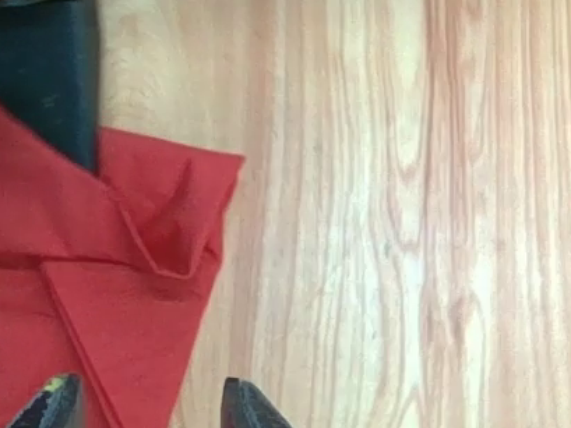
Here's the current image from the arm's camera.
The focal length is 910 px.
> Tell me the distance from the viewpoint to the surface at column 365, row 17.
about 12.7 inches
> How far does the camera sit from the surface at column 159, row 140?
about 12.1 inches
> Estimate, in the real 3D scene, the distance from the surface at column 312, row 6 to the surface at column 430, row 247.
about 3.7 inches
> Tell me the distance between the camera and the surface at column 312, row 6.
about 12.8 inches
